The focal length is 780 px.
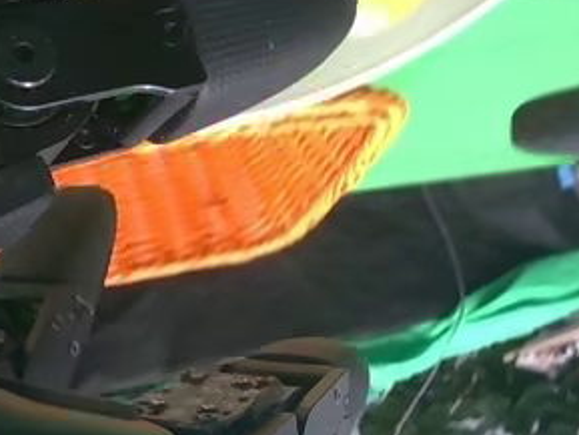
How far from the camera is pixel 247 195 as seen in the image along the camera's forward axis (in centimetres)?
50.3

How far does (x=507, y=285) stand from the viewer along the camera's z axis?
1049 millimetres

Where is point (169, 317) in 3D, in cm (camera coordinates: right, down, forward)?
(-14.4, 12.0, 92.0)

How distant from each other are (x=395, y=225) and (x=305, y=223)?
559 mm

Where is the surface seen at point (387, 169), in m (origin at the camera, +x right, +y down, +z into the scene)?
(0.082, -0.040, 0.678)

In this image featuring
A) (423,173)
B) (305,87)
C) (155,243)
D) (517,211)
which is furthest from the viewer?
(517,211)

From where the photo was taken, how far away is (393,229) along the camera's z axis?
3.370 feet

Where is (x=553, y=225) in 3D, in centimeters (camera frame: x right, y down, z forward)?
(35.5, 1.2, 109.3)

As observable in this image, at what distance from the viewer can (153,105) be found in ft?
0.290

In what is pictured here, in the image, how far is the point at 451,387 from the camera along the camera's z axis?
3968mm

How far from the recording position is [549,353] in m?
3.224

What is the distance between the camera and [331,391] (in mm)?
122

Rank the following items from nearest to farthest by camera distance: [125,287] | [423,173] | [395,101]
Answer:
[395,101] < [423,173] < [125,287]

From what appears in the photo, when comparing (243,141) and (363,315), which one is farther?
(363,315)

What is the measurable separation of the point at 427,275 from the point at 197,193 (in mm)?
588

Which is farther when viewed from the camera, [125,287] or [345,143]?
[125,287]

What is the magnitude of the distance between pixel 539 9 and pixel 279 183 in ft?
0.625

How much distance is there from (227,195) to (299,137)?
72 millimetres

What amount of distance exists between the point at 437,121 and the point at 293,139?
0.191 meters

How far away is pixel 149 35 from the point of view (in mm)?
86

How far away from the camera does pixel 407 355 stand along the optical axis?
1.067 m

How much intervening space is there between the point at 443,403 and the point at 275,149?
12.086 ft

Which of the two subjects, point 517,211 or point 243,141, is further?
point 517,211
